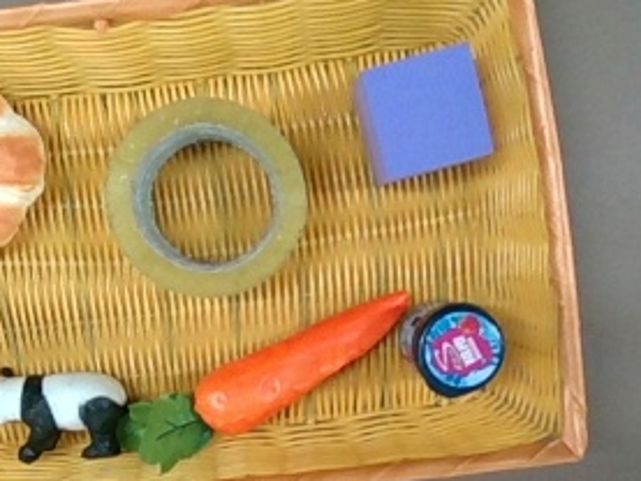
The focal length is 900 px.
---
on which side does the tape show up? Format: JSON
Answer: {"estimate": "left"}
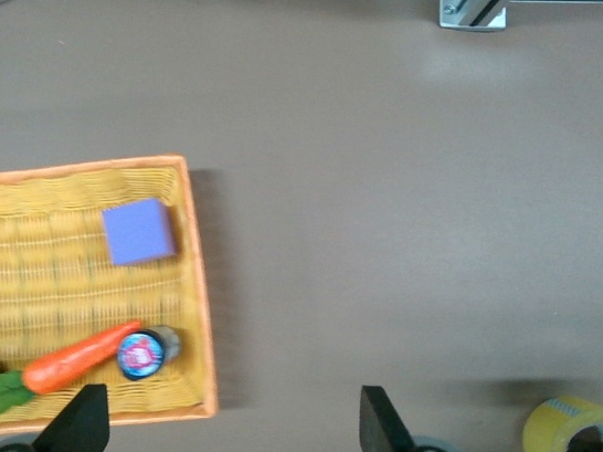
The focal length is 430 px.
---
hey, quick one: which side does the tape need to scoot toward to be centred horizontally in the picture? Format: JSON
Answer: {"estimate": "left"}
